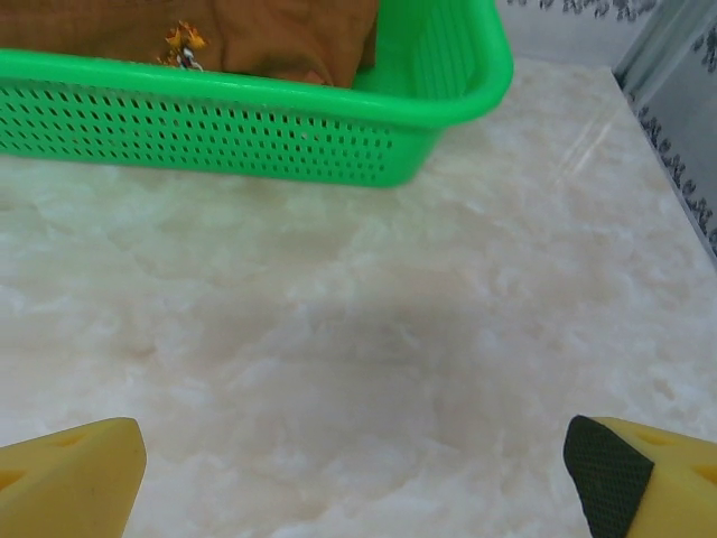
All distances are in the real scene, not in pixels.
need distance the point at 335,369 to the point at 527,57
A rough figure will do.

Best guess: 40 centimetres.

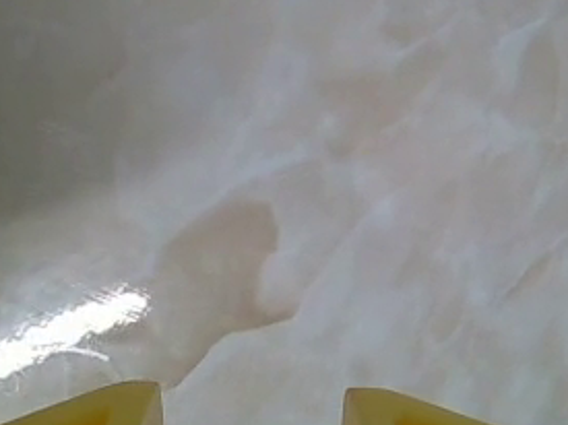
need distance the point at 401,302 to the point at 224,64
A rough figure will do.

Best guess: 7 centimetres.

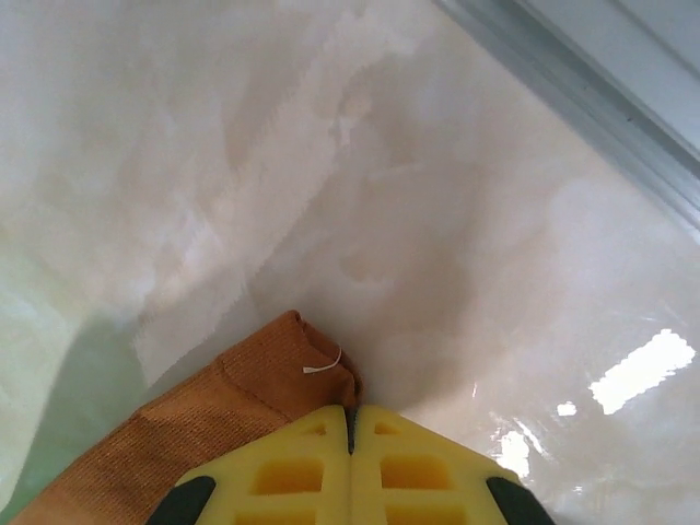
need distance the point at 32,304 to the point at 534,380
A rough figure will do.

Best guess: 12 centimetres.

